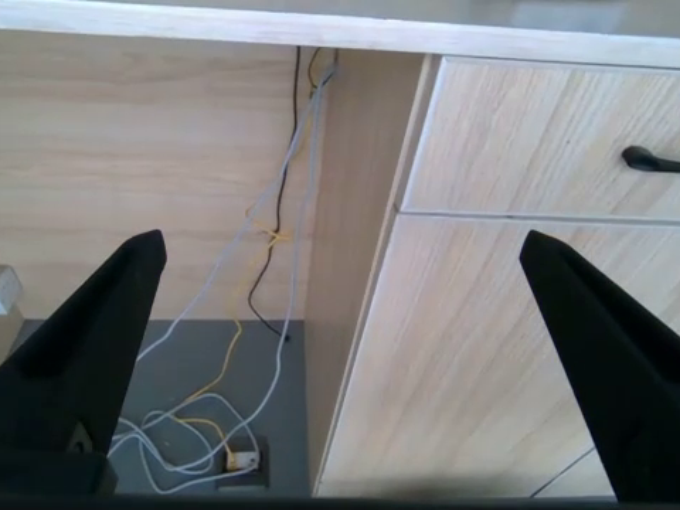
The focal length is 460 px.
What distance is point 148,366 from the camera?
1111 mm

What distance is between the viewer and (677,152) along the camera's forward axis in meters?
0.34

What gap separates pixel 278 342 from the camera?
1.18 metres

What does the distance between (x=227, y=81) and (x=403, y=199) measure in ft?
1.79

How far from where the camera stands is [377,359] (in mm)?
516

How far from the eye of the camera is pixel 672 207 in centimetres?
38.3

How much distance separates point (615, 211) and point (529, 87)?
5.67 inches

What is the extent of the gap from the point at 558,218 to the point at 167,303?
99.1 cm

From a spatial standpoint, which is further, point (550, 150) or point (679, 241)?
point (679, 241)

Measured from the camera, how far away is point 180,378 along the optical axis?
42.99 inches

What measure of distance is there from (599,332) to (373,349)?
1.343 feet

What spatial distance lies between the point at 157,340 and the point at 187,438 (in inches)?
10.24

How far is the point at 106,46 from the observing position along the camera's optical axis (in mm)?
735

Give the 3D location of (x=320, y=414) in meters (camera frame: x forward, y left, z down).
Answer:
(0.807, 0.032, 0.273)

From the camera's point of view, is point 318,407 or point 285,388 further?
point 285,388

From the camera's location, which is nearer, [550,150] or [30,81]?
[550,150]

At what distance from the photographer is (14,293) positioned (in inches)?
40.69

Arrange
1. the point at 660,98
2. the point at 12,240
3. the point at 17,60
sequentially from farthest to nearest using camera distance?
the point at 12,240 → the point at 17,60 → the point at 660,98

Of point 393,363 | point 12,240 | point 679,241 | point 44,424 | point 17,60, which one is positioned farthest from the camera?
point 12,240

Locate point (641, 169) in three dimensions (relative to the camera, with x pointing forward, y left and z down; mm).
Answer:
(340, -206, -58)

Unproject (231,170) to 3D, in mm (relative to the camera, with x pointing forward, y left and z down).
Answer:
(903, 205, -158)

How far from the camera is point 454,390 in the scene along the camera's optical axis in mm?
575

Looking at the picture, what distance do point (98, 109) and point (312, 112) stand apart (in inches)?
14.39
